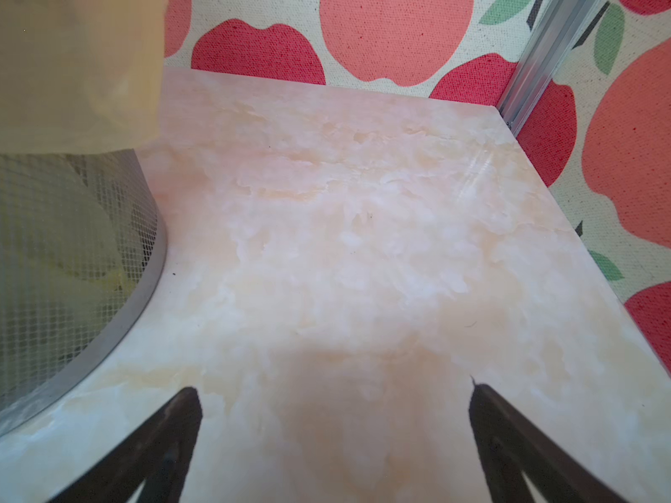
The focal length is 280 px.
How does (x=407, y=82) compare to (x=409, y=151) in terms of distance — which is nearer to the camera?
(x=409, y=151)

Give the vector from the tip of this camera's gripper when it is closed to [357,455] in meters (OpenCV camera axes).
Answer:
(0.011, 0.044, 0.042)

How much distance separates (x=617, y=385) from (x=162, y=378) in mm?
266

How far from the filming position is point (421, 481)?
136 millimetres

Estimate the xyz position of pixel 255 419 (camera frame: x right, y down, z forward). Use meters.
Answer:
(-0.040, 0.078, 0.142)

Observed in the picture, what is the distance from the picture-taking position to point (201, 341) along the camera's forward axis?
16.0cm

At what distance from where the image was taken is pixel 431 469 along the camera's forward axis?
14.0 centimetres

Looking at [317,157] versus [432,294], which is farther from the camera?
[317,157]

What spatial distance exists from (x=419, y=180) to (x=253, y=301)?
189 mm

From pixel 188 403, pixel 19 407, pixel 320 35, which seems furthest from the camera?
pixel 320 35

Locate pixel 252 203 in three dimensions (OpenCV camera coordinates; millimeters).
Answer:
(-68, -37, 228)

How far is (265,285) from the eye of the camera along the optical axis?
0.186 metres

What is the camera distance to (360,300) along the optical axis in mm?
189

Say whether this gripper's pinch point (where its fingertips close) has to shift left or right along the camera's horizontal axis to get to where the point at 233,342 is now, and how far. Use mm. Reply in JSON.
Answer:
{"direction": "left", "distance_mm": 58}

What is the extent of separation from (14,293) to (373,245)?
19.0 cm

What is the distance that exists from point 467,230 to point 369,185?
0.093 m

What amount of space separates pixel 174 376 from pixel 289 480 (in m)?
0.075

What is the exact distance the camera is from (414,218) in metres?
0.242

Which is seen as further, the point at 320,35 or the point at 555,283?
the point at 320,35

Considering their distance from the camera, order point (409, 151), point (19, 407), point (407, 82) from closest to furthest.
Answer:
point (19, 407) < point (409, 151) < point (407, 82)

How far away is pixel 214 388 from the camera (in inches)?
5.80

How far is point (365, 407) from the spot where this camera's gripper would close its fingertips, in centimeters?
6.4

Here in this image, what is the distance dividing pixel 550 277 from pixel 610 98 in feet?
0.759

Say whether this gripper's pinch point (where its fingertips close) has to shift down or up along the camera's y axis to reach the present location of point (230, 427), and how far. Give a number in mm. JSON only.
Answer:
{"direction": "down", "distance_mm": 32}

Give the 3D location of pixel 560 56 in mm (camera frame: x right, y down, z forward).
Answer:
(289, -235, 359)

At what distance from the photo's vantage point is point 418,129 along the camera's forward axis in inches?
12.99

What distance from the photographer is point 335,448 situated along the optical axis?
13.9 centimetres
